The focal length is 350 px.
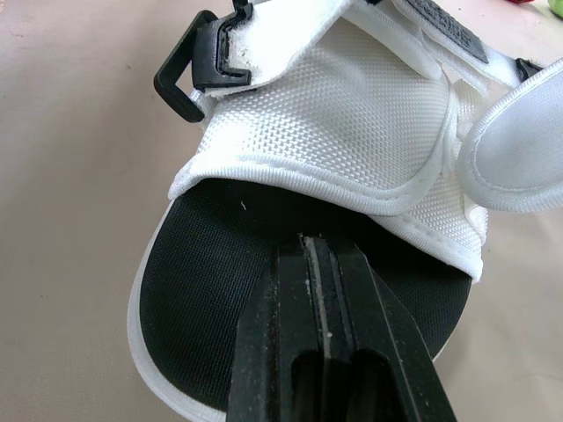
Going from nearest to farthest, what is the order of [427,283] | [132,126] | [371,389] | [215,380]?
[371,389], [215,380], [427,283], [132,126]

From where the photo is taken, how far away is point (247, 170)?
86mm

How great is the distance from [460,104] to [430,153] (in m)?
0.03

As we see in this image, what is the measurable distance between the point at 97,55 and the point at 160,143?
7.4 centimetres

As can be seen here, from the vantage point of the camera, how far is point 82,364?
0.308 feet

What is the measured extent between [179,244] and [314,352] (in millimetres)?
54

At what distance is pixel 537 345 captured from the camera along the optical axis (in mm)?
119

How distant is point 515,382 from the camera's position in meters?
0.11

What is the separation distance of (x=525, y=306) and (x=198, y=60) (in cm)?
14.0

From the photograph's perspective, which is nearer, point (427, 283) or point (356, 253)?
point (356, 253)

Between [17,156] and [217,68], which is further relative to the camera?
[17,156]

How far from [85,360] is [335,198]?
82mm

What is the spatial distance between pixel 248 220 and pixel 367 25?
0.07 meters

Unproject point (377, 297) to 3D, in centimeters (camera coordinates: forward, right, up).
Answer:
(6.2, 1.7, -1.5)

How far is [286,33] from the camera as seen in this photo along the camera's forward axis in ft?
0.29

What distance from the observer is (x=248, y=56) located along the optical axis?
0.295 feet

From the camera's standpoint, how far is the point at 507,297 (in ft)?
0.41

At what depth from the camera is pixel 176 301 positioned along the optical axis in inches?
3.54

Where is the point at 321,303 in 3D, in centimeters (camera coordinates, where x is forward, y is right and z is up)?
(6.2, 0.7, -1.6)

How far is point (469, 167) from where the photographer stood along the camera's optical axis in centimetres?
10.8

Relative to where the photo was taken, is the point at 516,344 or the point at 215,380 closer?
the point at 215,380

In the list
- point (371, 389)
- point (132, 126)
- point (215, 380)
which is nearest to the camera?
point (371, 389)

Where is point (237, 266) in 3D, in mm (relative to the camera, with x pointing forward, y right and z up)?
(94, -12, -14)
